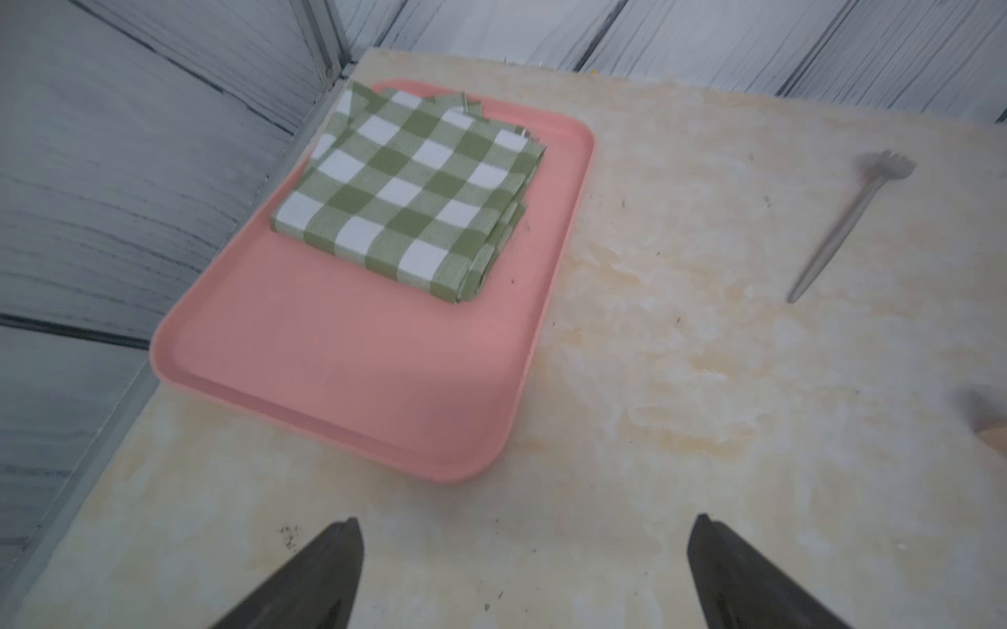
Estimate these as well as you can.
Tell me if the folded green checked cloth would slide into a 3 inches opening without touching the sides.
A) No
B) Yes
A)
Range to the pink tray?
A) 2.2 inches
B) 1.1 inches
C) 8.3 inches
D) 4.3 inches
C)
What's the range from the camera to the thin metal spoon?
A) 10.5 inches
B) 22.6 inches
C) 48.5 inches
A)
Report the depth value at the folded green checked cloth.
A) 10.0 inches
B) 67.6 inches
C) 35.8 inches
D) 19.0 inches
A)
